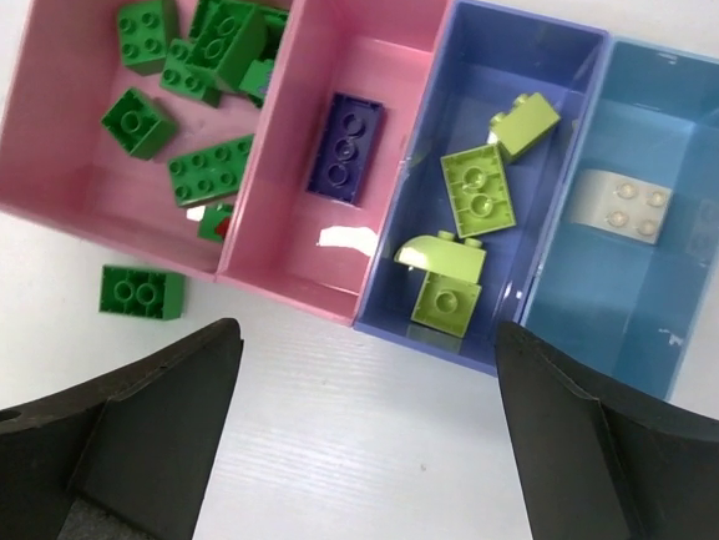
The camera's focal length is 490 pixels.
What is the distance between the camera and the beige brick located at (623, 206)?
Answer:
Around 258 mm.
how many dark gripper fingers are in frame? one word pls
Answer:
Two
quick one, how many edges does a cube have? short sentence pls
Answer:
A cube has 12 edges.
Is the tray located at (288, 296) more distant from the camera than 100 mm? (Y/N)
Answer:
Y.
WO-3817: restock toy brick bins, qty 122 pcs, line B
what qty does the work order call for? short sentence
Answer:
The work order calls for 122 pcs.
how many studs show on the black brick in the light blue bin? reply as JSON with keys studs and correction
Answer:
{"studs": 4, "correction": "the brick in the light blue bin is off-white, not black"}
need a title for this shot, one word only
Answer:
Sorting
